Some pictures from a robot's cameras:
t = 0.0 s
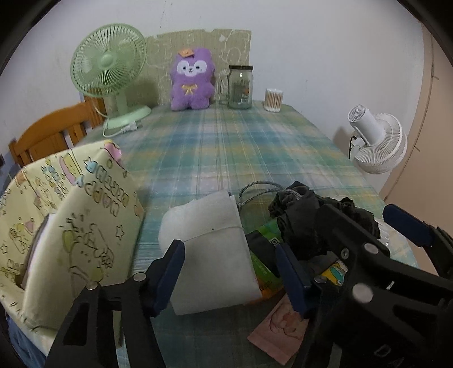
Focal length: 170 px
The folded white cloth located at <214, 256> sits 11.2 cm from the camera.
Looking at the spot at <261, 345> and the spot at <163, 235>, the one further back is the spot at <163, 235>.
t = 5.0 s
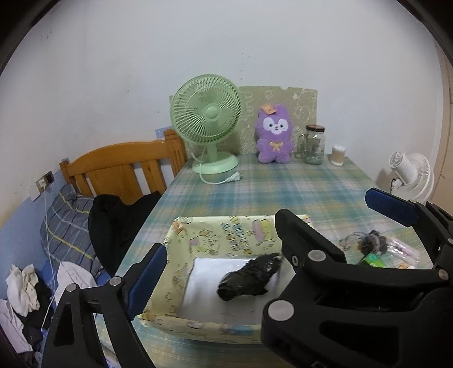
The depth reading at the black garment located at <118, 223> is 68.2 cm.
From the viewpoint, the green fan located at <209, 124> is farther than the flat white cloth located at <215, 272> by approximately 18.9 cm.
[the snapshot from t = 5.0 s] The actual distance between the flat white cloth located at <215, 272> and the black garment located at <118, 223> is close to 63.4 cm.
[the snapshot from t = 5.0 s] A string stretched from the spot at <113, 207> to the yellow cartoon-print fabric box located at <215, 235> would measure 67.9 cm.
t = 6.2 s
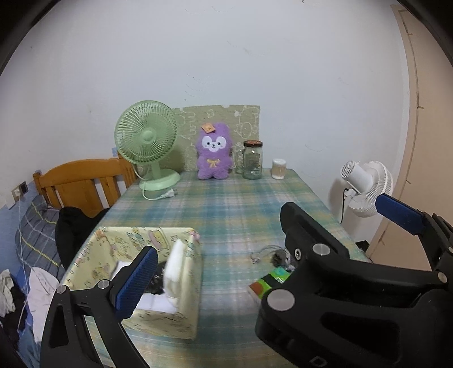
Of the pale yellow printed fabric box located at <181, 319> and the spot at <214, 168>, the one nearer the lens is the pale yellow printed fabric box located at <181, 319>.
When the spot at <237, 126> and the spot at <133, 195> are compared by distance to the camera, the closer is the spot at <133, 195>.
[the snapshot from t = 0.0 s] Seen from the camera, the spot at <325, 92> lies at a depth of 53.0 cm.
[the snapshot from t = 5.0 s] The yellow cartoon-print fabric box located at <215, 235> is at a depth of 25.4 cm.
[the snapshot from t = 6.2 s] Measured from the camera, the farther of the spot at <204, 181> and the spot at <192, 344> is the spot at <204, 181>.
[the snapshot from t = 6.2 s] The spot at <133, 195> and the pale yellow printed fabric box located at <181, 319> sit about 54.2 cm from each other.
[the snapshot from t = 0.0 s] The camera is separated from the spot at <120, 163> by 13.0 cm.
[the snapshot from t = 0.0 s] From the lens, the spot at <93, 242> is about 8.8 cm away.
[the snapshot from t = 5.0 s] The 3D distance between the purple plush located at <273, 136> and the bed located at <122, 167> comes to 72.8 cm.
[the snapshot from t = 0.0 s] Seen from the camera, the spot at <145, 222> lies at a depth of 18.1 cm.
